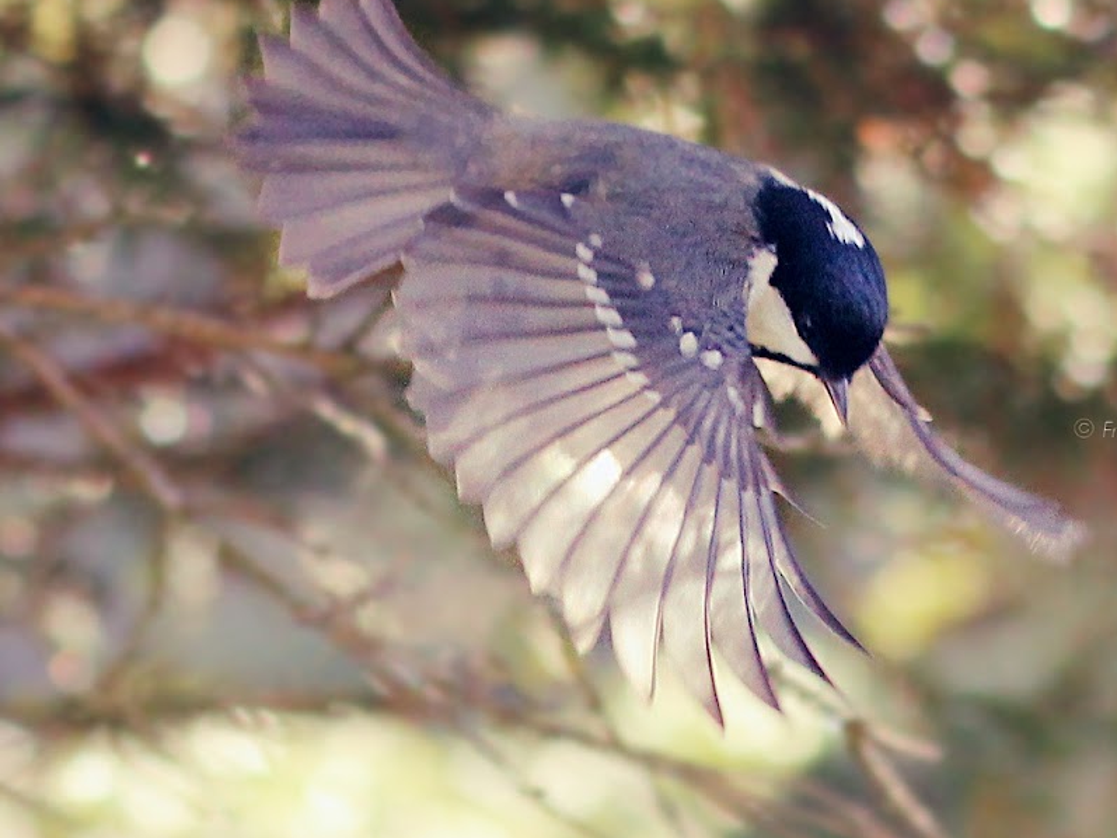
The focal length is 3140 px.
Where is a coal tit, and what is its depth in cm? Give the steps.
Pixel: (599, 334)
Edges: (269, 37), (848, 636)
Span in pixels = sqrt((848 - 269)^2 + (636 - 37)^2) = 833 px
Physical span ≈ 11.8 cm
Depth = focal length * physical span / span in pixels = 3140 * 11.8 / 833 = 44.5 cm
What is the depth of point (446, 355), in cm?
41.3
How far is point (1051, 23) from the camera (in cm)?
65.3
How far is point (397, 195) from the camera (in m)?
0.481
